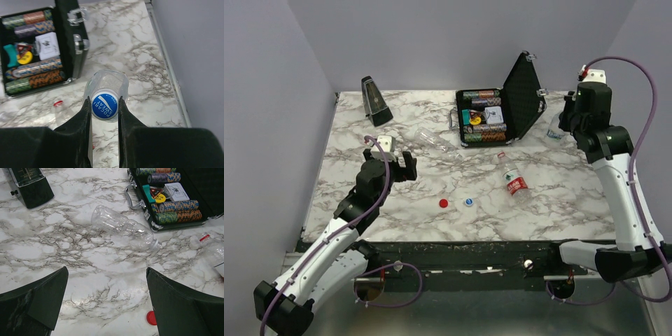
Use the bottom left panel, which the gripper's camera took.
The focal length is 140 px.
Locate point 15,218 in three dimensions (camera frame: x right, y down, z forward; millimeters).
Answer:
(-283, -103, 393)

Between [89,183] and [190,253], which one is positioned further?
[89,183]

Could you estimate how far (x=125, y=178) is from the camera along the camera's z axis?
0.540 metres

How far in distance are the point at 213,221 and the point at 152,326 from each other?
17.78 inches

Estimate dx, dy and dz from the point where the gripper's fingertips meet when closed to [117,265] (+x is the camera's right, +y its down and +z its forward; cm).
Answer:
(1.8, 1.3, 22.9)

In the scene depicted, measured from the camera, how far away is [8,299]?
0.066 meters

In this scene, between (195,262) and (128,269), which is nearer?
(128,269)

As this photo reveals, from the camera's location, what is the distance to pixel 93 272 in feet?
1.178

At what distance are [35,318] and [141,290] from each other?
11.92 inches

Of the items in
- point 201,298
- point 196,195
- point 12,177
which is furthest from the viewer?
point 196,195

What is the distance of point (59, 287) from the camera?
12.6cm

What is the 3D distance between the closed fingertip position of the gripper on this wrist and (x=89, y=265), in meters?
0.224

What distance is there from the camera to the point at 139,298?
0.348 meters

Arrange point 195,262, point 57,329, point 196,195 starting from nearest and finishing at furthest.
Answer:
point 57,329 → point 195,262 → point 196,195

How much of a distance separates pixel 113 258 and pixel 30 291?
0.306m

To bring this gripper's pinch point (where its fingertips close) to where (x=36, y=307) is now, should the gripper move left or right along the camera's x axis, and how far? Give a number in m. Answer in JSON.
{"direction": "left", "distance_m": 0.043}

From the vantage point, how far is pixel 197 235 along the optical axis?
47.0 centimetres

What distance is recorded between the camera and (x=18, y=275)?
1.077 ft

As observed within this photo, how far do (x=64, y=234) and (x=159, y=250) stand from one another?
0.287 metres

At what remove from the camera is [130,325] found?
1.043 feet

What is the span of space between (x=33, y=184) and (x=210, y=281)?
573 mm

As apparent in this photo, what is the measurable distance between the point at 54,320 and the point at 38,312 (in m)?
0.030

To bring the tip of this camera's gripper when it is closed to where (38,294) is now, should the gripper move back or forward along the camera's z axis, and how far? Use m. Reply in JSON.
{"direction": "back", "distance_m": 0.059}

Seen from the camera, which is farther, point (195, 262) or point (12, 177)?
point (195, 262)

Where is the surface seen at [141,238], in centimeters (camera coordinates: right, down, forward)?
(8.1, -4.1, 38.1)

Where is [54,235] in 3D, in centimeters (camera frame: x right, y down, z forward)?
(-16.6, -5.1, 38.8)

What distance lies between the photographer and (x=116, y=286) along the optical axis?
1.156 feet
